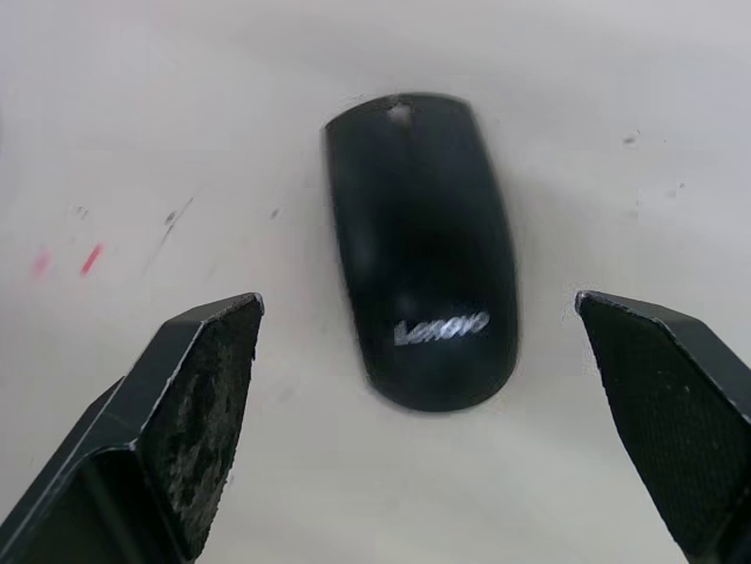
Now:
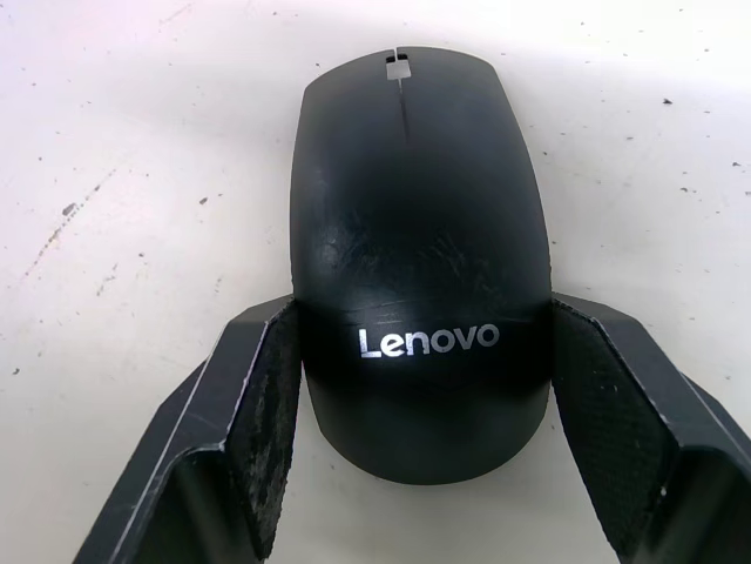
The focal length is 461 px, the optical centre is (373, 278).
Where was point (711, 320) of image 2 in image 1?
hidden
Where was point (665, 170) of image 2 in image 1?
[605, 186]
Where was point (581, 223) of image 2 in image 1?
[539, 227]
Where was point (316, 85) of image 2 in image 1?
[348, 120]
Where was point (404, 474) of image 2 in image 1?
[410, 399]
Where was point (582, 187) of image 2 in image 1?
[543, 198]
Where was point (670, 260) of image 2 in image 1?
[599, 256]
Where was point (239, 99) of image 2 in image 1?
[280, 114]
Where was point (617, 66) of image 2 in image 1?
[580, 95]
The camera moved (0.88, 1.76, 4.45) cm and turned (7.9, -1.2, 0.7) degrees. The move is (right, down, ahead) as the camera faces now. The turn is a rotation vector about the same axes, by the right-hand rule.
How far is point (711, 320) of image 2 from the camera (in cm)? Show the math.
Match in image 1: hidden, so can't triangulate
Depth by eye ~ 10.5 cm
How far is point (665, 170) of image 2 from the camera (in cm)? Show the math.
Match in image 1: (605, 186)
Lens distortion: small
Corrected for the turn = (605, 186) rotated by (-7.9, 1.2, -0.7) degrees = (612, 247)
Shift in y = 247 - 170 = 77 px
Pixels from centre = 247 - 278 = -31 px
Depth = (focal length * move down - pixels from centre * move ahead) / shift = (461 * 1.76 - (-31) * 4.45) / 77 = (811.36 - (-137.95)) / 77 = 949.31 / 77 = 12.3 cm
